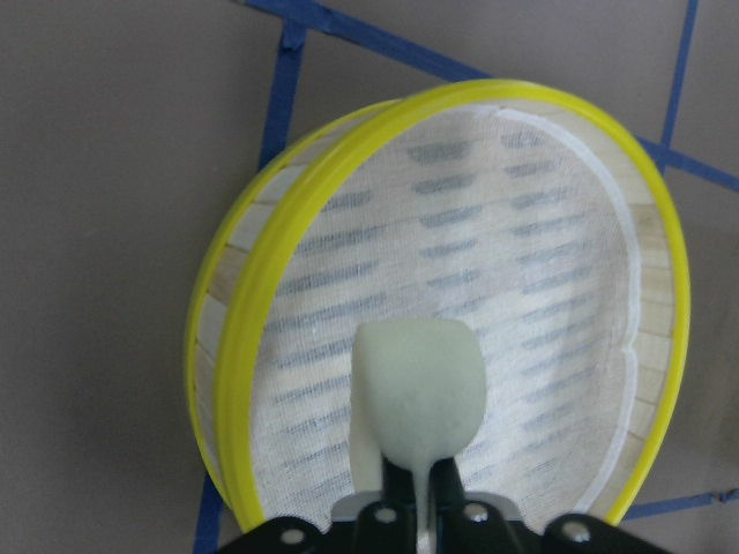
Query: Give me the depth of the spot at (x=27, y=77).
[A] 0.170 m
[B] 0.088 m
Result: [A]
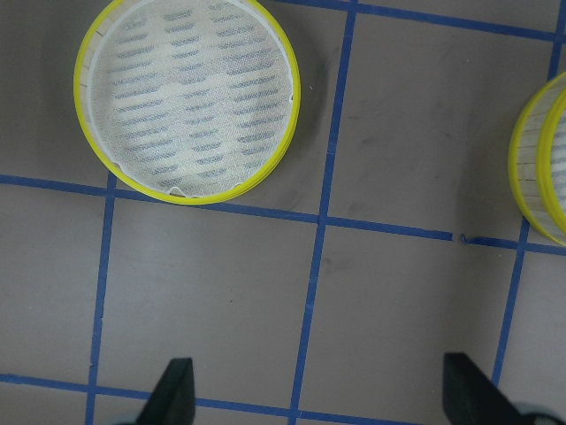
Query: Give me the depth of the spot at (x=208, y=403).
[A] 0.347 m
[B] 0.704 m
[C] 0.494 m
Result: [C]
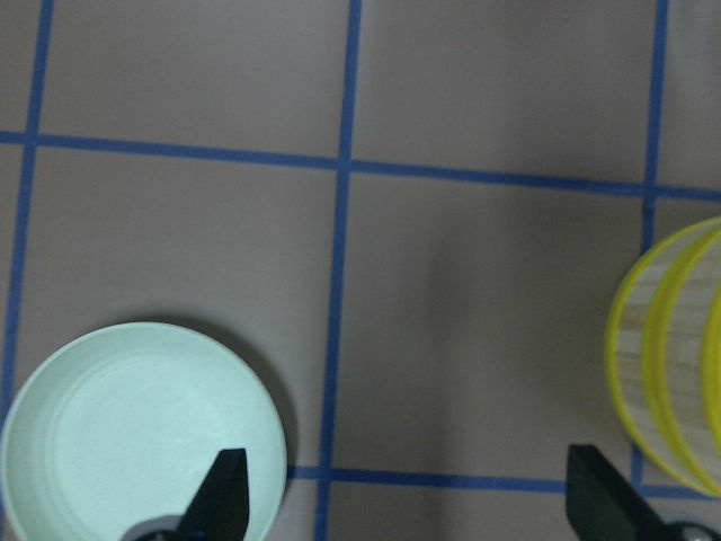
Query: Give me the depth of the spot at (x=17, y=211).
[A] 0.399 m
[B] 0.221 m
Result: [A]
